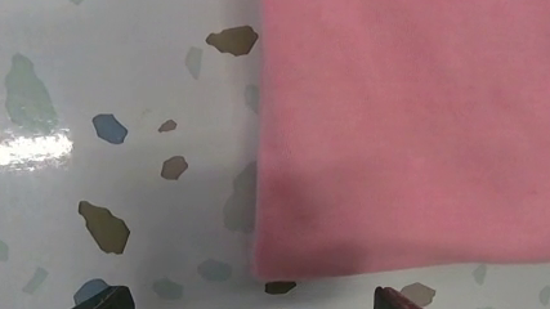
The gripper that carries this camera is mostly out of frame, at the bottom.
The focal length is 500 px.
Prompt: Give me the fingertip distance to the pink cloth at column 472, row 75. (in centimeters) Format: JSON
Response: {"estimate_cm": 9.2}

